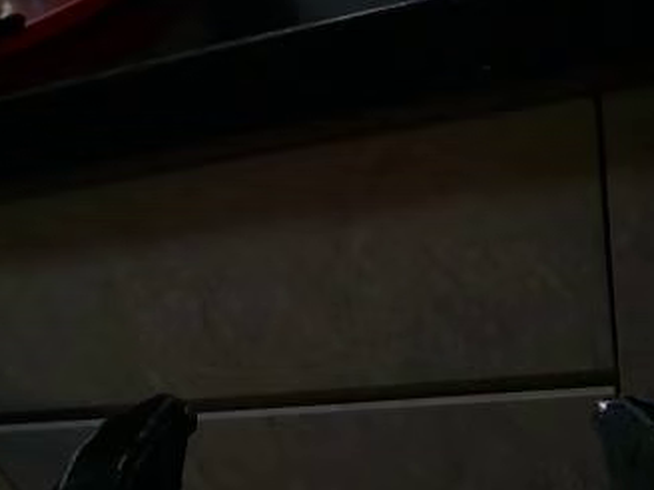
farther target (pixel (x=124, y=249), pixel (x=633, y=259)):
pixel (x=124, y=249)
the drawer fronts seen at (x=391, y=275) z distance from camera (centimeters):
45.0
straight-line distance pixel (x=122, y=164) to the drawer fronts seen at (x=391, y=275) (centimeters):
15.6
